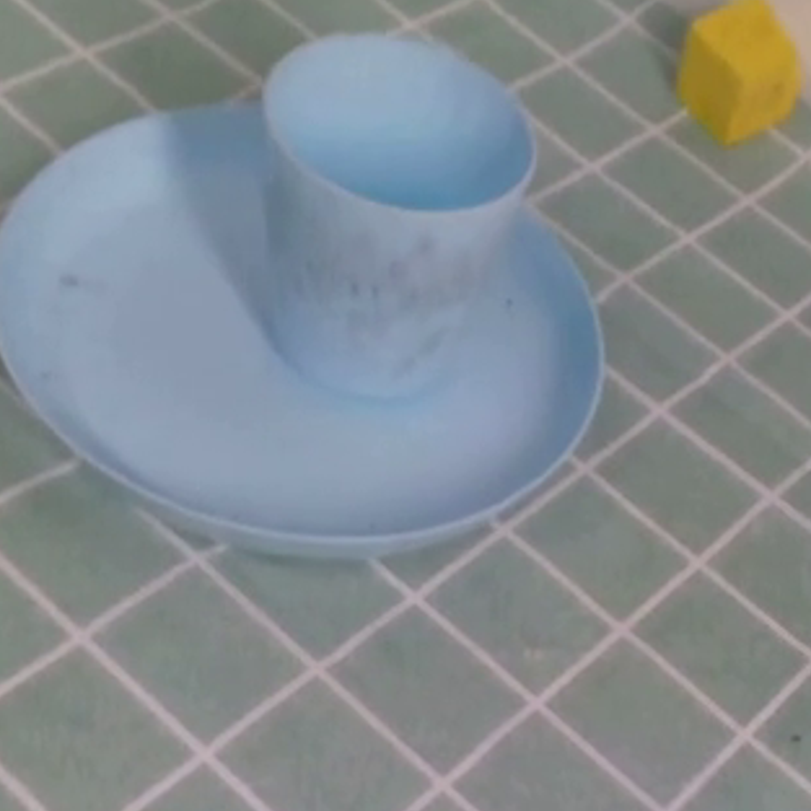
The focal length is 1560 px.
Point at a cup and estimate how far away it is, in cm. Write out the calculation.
Pixel: (400, 146)
Edge pixels: (399, 37), (399, 395)
Span in the image = 395 - 37 = 358 px
True span ≈ 10.4 cm
Depth = focal length × true span / span in the image = 1560 × 10.4 / 358 = 45.3 cm
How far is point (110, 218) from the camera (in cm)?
50.0
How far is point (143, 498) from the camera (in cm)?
43.1
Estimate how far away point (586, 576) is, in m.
0.474
